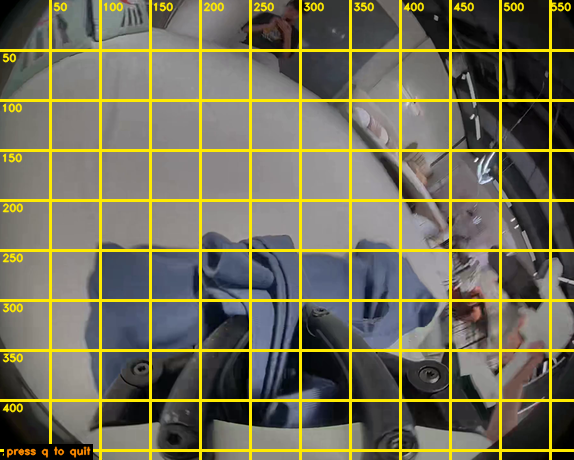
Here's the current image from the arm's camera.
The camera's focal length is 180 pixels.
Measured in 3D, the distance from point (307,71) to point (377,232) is 2.9 m.
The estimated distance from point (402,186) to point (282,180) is 1.8 m.
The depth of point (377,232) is 0.4 m.
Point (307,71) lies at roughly 2.0 m from the camera.
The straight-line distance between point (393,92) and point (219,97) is 3.7 m.
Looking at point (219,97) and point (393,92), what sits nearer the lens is point (219,97).
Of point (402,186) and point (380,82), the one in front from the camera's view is point (402,186).
